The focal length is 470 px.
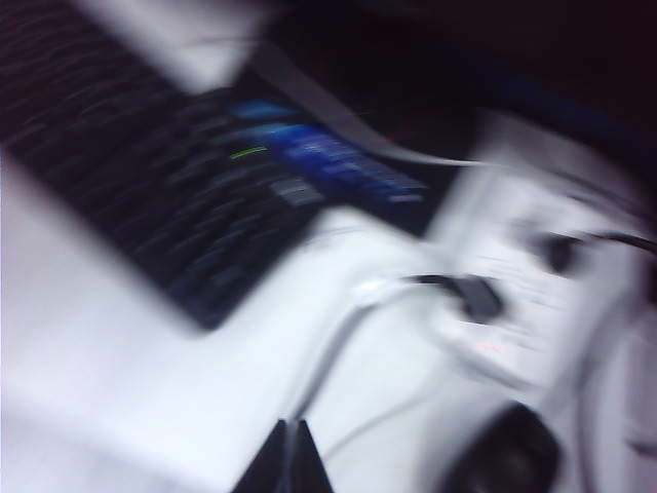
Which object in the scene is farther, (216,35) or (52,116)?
(216,35)

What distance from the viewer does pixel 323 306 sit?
375 millimetres

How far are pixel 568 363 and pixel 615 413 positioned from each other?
2.10 inches

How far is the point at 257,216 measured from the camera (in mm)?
370

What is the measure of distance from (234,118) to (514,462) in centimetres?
35.6

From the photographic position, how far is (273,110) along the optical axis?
44.2cm

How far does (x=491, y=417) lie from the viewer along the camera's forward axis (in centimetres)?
34.9

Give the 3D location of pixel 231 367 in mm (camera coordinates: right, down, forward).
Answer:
(-75, 89, 340)

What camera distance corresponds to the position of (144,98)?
1.292 feet

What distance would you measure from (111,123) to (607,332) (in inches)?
17.92

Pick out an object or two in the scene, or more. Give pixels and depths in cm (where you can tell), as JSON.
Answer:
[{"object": "thin white Type-C charging cable", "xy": [326, 359]}, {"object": "white table", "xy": [124, 359], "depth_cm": 32.9}]

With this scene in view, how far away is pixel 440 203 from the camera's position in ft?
1.43

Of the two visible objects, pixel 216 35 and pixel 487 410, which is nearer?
pixel 487 410

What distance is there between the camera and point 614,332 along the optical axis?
41.4cm

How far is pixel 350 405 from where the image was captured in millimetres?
343

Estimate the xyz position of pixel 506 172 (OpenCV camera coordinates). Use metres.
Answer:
(0.174, -0.074, 0.474)

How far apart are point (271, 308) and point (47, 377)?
0.16m
